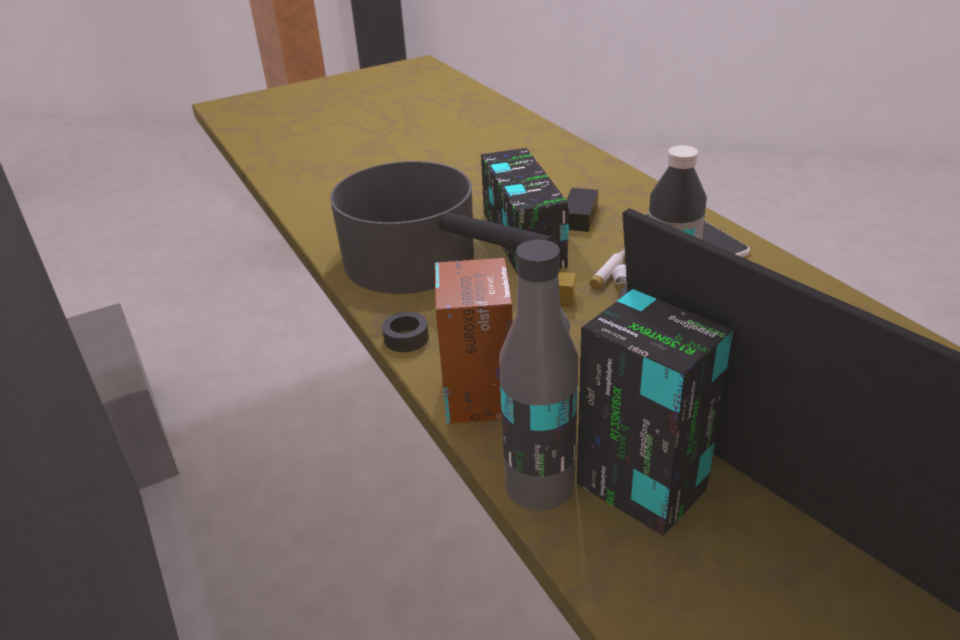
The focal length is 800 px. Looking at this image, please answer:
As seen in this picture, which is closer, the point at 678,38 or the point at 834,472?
the point at 834,472

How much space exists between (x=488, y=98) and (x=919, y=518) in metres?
1.118

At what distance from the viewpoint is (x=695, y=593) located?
588 mm

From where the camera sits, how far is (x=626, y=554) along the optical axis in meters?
0.620

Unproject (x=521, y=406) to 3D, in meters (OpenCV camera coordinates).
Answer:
(0.031, 0.065, 0.600)

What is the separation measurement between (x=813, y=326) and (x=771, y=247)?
49.2cm

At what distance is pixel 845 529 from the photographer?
61.3cm

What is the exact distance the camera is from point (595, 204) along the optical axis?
1074 mm

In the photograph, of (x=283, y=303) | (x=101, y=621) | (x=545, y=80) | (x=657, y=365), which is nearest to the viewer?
(x=657, y=365)

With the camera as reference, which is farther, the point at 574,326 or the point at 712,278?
the point at 574,326

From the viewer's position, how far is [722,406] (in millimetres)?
653

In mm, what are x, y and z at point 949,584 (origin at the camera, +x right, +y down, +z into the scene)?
(327, 184, 555)

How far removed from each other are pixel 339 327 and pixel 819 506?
1.980 metres

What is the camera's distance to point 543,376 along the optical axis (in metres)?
0.580

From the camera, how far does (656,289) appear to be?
63.9 centimetres

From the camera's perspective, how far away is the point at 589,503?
664mm

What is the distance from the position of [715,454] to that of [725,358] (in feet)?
0.481
